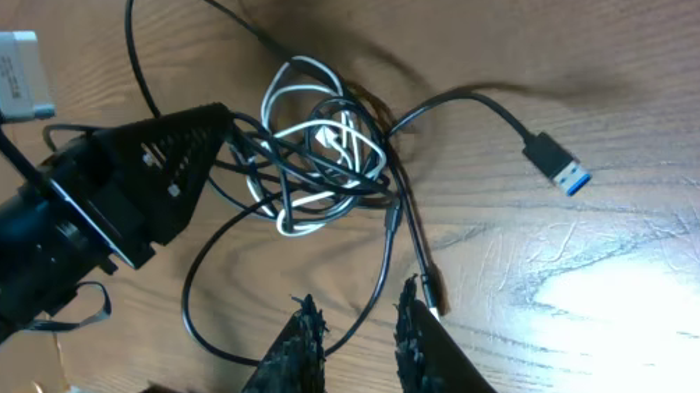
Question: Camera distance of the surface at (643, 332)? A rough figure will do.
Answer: about 25 centimetres

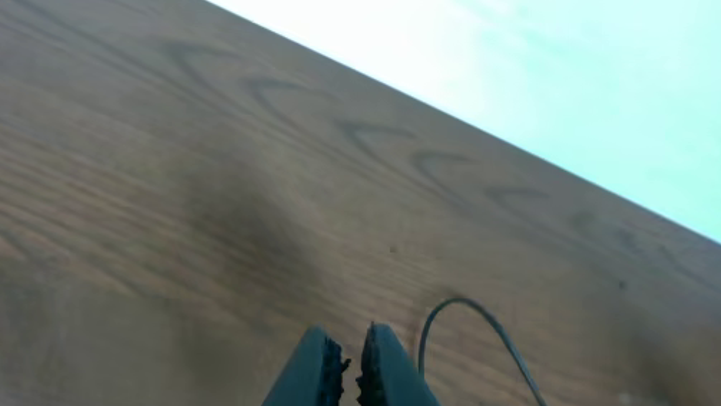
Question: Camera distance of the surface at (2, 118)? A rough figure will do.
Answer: about 35 centimetres

